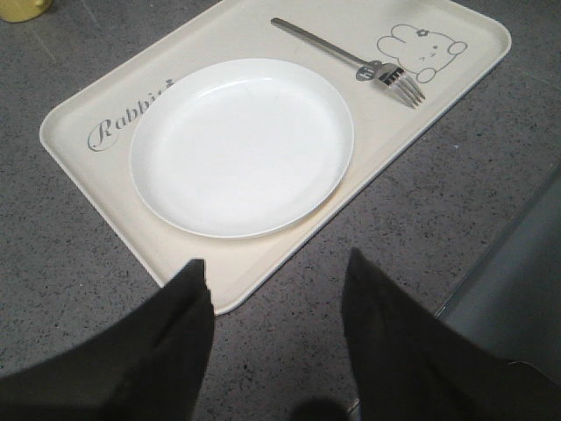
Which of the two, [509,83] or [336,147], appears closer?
[336,147]

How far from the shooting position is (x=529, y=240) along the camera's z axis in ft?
0.991

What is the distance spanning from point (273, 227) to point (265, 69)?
164 mm

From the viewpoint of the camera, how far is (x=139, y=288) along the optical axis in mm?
313

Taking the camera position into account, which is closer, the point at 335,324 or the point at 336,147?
the point at 335,324

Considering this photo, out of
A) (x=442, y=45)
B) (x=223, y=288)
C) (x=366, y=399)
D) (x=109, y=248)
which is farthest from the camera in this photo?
(x=442, y=45)

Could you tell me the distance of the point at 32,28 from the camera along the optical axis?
0.507 m

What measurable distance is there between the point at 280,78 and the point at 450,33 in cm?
17.1

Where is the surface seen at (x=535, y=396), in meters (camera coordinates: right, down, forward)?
(0.038, 0.030, 0.064)

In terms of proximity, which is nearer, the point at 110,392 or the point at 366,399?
the point at 110,392

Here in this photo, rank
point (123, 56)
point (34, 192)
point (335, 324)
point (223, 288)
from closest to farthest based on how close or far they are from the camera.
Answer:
point (335, 324) → point (223, 288) → point (34, 192) → point (123, 56)

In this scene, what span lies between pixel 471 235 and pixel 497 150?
0.081 metres

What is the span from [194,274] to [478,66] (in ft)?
1.229

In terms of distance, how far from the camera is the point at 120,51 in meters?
0.465

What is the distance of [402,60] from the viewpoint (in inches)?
15.98

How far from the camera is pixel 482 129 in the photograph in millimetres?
355

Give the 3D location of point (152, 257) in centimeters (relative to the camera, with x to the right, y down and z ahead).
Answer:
(-9.6, 5.0, 32.2)

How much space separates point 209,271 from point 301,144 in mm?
130

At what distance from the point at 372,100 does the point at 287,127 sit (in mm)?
80

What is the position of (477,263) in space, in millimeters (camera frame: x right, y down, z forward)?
(134, 50, 296)

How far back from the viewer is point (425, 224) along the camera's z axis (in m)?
0.315

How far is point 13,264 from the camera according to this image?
336mm

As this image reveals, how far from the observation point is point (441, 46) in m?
0.409
